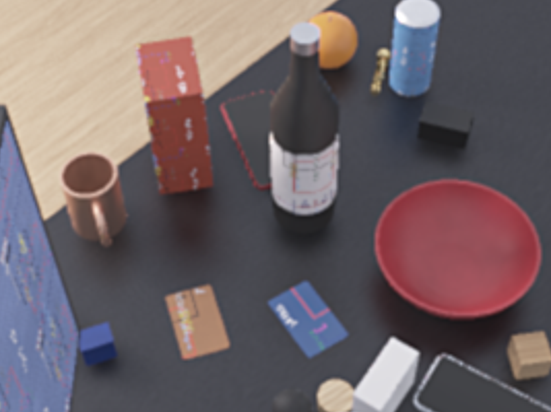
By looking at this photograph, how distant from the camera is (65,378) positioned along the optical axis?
1012 millimetres

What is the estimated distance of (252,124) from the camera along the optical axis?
138.3 centimetres

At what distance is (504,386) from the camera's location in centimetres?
116.0

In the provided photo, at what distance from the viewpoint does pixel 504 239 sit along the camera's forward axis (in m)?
1.257

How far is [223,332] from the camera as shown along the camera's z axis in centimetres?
121.1

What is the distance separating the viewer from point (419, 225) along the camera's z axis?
1.276 m

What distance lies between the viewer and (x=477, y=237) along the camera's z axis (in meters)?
1.273

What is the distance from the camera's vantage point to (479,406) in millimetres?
1146

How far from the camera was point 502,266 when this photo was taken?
124.6cm

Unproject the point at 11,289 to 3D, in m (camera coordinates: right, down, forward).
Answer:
(-0.205, 0.065, 0.817)
